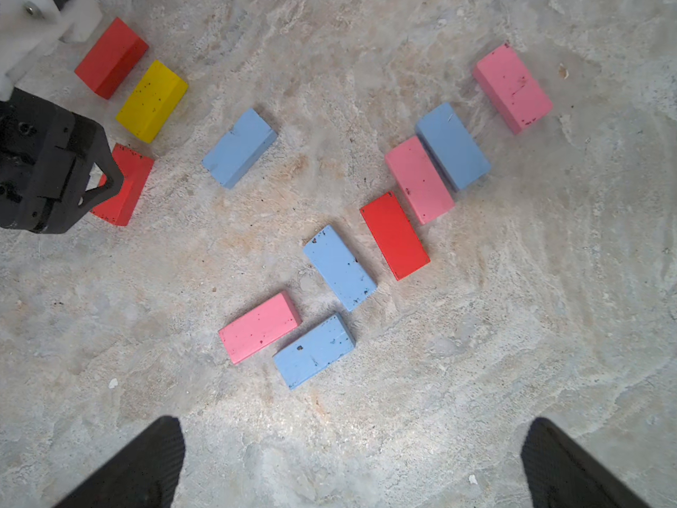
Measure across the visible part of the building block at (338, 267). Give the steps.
Real span ≈ 6.0 cm
Edge pixels: (314, 236), (363, 300)
Span in pixels = √((363 − 314)² + (300 − 236)²) = 81 px
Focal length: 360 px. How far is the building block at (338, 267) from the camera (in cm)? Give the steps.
Distance from the camera = focal length × real span ÷ span in pixels = 360 × 6.0 ÷ 81 = 26.7 cm
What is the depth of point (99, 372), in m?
0.31
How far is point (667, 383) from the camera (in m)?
0.26
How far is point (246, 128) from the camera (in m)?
0.29
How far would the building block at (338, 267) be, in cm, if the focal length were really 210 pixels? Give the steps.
Distance from the camera = focal length × real span ÷ span in pixels = 210 × 6.0 ÷ 81 = 15.6 cm
